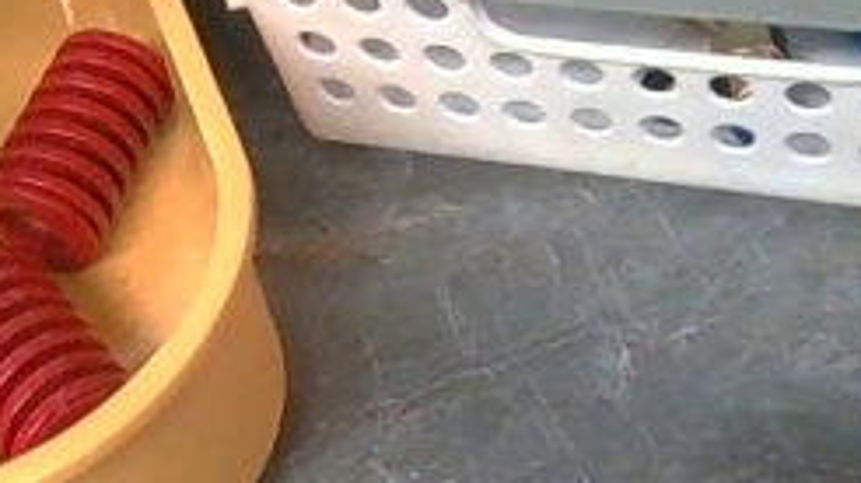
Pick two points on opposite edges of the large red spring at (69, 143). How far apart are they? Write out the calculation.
Physical span ≈ 2.9 cm
Edge pixels: (19, 118), (135, 176)
Apparent span = sqrt((135 - 19)^2 + (176 - 118)^2) = 130 px
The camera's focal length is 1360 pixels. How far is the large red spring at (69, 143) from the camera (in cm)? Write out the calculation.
Depth = focal length * physical span / apparent span = 1360 * 2.9 / 130 = 30.3 cm
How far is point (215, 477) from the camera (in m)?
0.24
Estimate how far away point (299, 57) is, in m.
0.29
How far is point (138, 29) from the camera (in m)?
0.35
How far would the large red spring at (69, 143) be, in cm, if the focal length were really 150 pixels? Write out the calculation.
Depth = focal length * physical span / apparent span = 150 * 2.9 / 130 = 3.3 cm
